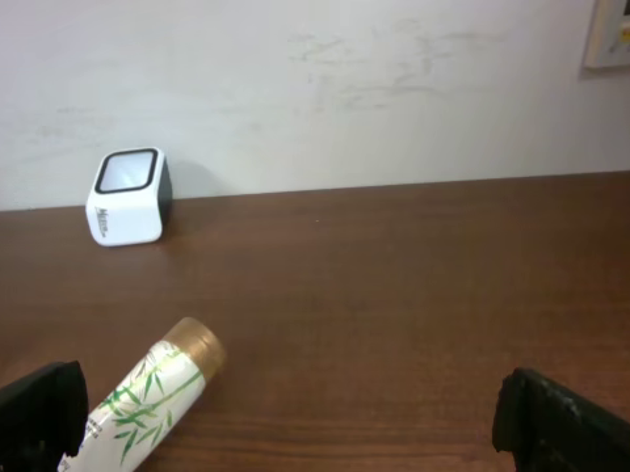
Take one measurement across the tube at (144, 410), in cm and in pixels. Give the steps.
True size: about 4.5 cm
Edge pixels: (117, 385), (168, 432)
Size in pixels = sqrt((168 - 117)^2 + (432 - 385)^2) = 69 px
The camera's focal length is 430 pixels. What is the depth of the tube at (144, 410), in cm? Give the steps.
Depth = focal length * true size / size in pixels = 430 * 4.5 / 69 = 28.0 cm
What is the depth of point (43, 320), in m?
0.419
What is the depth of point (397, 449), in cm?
26.5
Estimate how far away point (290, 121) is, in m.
0.588
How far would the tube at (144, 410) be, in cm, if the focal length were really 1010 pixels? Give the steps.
Depth = focal length * true size / size in pixels = 1010 * 4.5 / 69 = 65.9 cm
